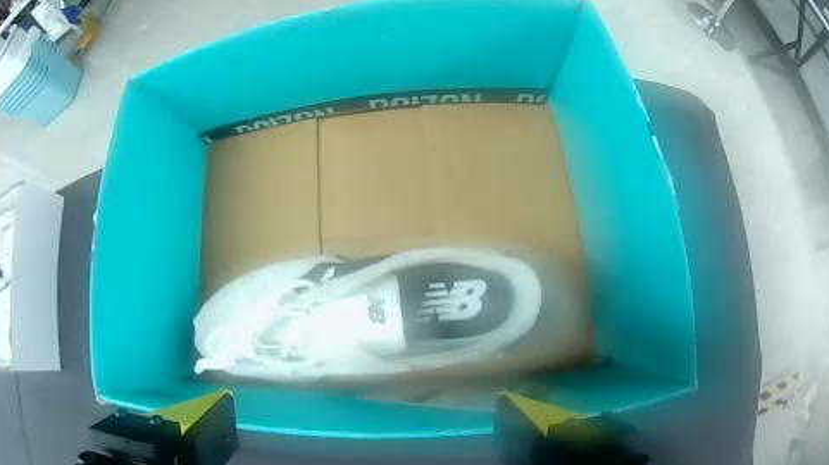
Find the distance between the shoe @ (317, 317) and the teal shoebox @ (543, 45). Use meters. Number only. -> 0.292
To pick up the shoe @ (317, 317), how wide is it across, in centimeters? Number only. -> 7.7
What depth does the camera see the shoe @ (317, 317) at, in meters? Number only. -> 0.244
